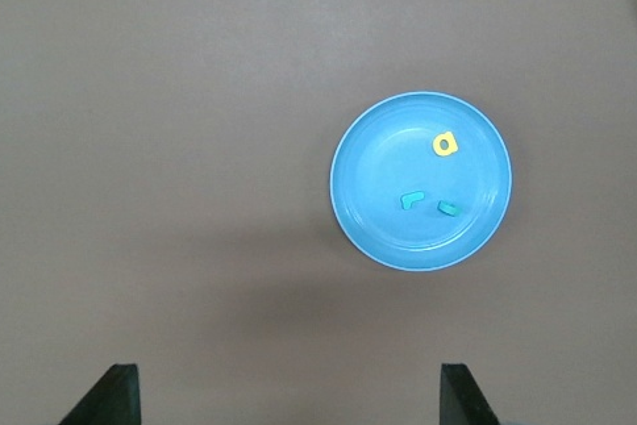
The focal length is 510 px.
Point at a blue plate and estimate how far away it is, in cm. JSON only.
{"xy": [417, 208], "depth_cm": 57.3}
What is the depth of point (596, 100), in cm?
56.7
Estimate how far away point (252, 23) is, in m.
0.554
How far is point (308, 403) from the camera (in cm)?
61.6
